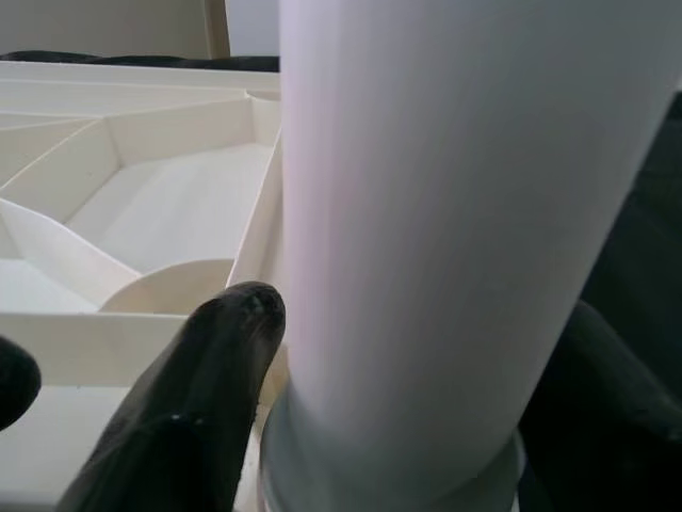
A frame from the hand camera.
Estimate how far from the lens point 401,488 is. -> 6.2cm
How far are point 196,171 and point 401,488 from each other? -> 24.7cm
Next, the distance between point 143,161 and point 269,310. -> 23.9cm
